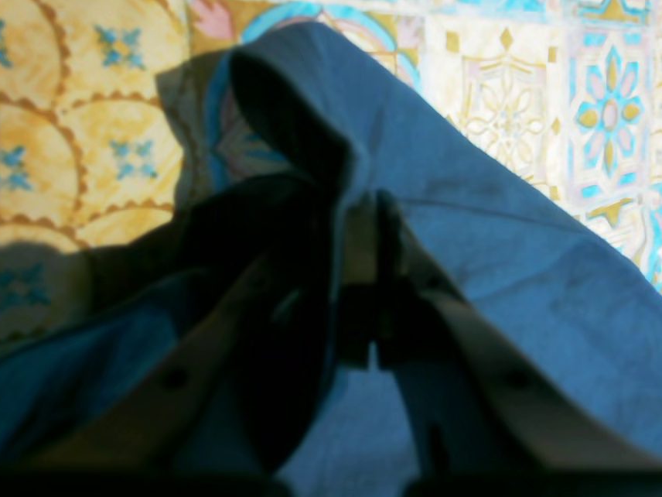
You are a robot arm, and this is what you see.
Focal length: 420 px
Q: How far into the scene is the point at (x=459, y=327), counting from the camera?
A: 5.1 inches B: 2.9 inches C: 9.1 inches
A: B
Q: How far into the scene is the point at (x=373, y=31), counting from the camera?
A: 5.7 inches B: 9.0 inches
A: A
Q: How far into the scene is the point at (x=467, y=183), counting from the camera?
A: 6.3 inches B: 3.5 inches
A: A
Q: How far into the scene is the point at (x=625, y=66), counting from the camera?
A: 25.4 inches B: 8.7 inches C: 14.9 inches
A: B
Q: How far into the scene is the point at (x=513, y=108), counting from the camera?
A: 12.2 inches B: 7.2 inches
A: B
Q: How far into the scene is the point at (x=122, y=238), counting from the camera?
A: 2.3 inches B: 4.5 inches C: 8.8 inches
A: B
Q: In the actual world, the point at (x=513, y=386) is how far from the point at (x=373, y=31)?
A: 2.5 inches B: 3.6 inches C: 5.0 inches
A: C
